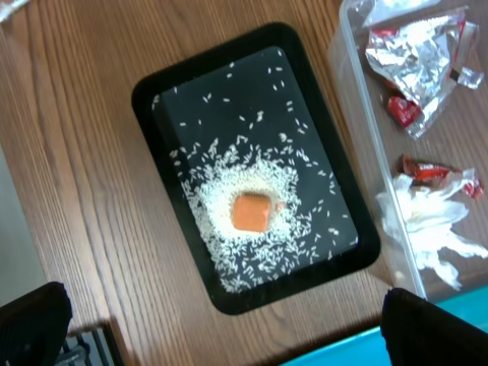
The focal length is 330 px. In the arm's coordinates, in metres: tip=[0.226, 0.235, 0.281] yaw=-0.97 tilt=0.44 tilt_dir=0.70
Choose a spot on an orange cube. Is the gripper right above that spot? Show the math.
Orange cube: pixel (251, 209)
Going straight down, the gripper lands at: (236, 210)
Offset right in the image: about 0.016 m
Offset up in the image: about 0.001 m
Image right, in the arm's axes = (cos(yaw), sin(yaw)) = (cos(-0.97), sin(-0.97)) = (0.565, -0.825)
Image up, in the arm's axes = (-sin(yaw), cos(yaw)) = (0.825, 0.565)
Move = offset right * image right + offset up * image up = 0.016 * (0.565, -0.825) + 0.001 * (0.825, 0.565) = (0.010, -0.013) m
New position = tip + move = (0.226, 0.235) + (0.010, -0.013) = (0.236, 0.222) m
Distance to move = sqrt(0.010^2 + (-0.013)^2) = 0.016 m
Lined up (within 0.02 m)? 0.016 < 0.02, so yes
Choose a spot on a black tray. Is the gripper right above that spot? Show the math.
Black tray: pixel (273, 36)
Going straight down, the gripper lands at: (236, 210)
Offset right in the image: about 0.039 m
Offset up in the image: about 0.194 m
Image right, in the arm's axes = (cos(yaw), sin(yaw)) = (cos(-0.97), sin(-0.97)) = (0.565, -0.825)
Image up, in the arm's axes = (-sin(yaw), cos(yaw)) = (0.825, 0.565)
Move = offset right * image right + offset up * image up = 0.039 * (0.565, -0.825) + 0.194 * (0.825, 0.565) = (0.182, 0.077) m
New position = tip + move = (0.226, 0.235) + (0.182, 0.077) = (0.408, 0.312) m
Distance to move = sqrt(0.182^2 + 0.077^2) = 0.198 m
Lined up (within 0.02 m)? 0.198 >= 0.02, so no
